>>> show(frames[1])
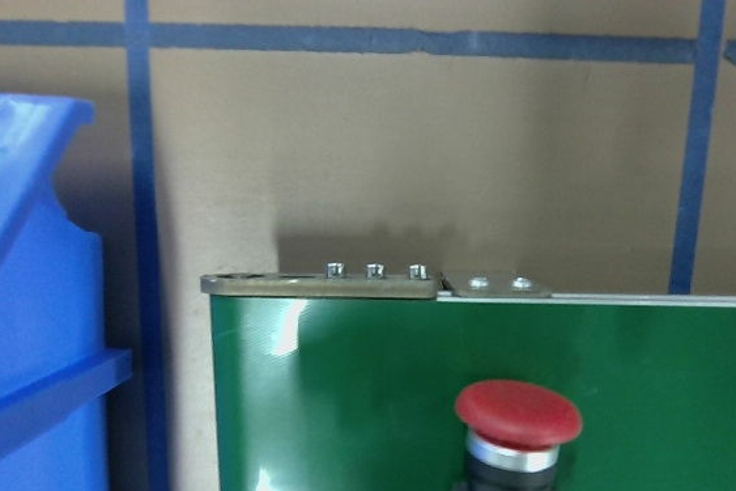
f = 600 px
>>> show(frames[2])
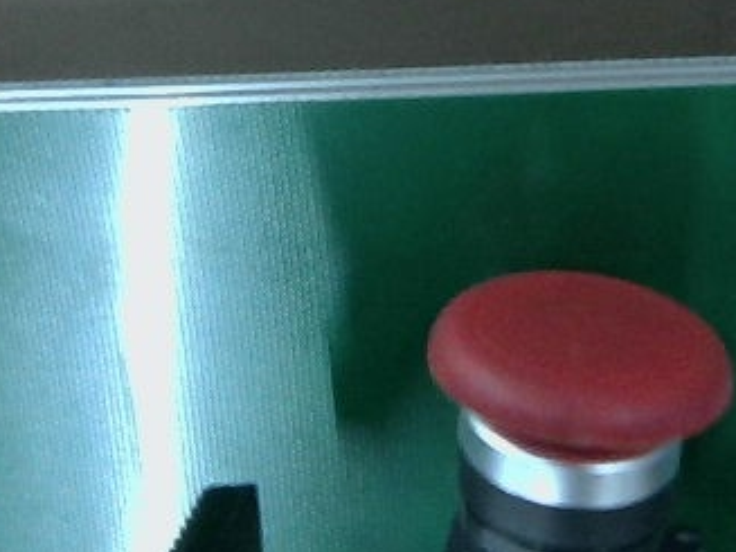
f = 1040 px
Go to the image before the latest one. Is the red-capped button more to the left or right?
right
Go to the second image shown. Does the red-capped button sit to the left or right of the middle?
right
